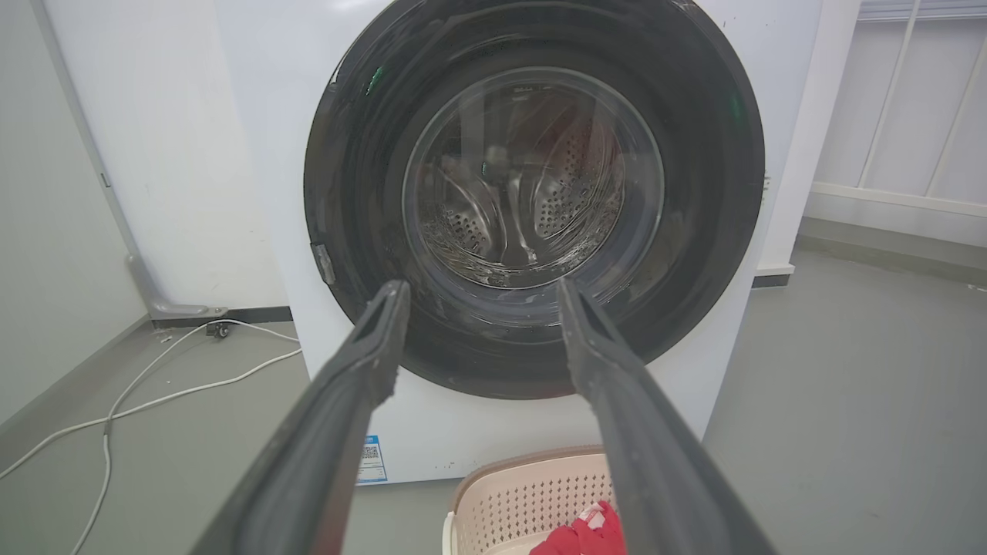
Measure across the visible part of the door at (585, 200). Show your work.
True size ≈ 48.9 cm
Opposite edges: (304, 200), (761, 200)
Size in pixels = 761 - 304 = 457 px
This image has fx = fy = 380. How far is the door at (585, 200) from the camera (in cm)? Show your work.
Depth = focal length * true size / size in pixels = 380 * 48.9 / 457 = 40.7 cm
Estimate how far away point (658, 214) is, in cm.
44.9
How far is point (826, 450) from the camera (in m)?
0.67
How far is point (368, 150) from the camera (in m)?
0.39
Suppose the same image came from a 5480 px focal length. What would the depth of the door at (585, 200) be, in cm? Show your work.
Depth = focal length * true size / size in pixels = 5480 * 48.9 / 457 = 586.4 cm
